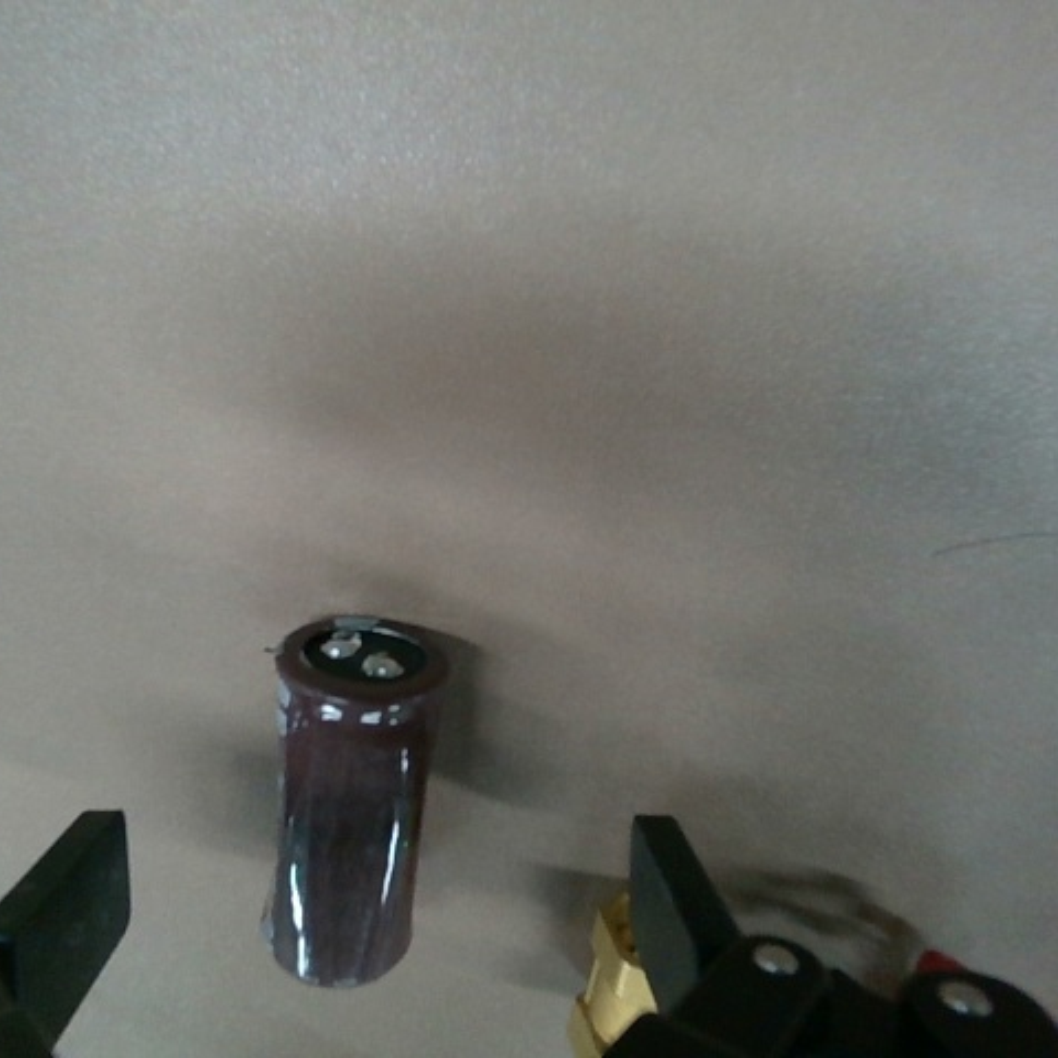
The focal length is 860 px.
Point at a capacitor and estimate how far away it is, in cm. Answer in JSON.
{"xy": [353, 805], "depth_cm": 14.3}
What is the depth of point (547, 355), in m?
0.143
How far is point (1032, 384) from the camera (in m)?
0.137
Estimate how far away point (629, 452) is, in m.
0.147
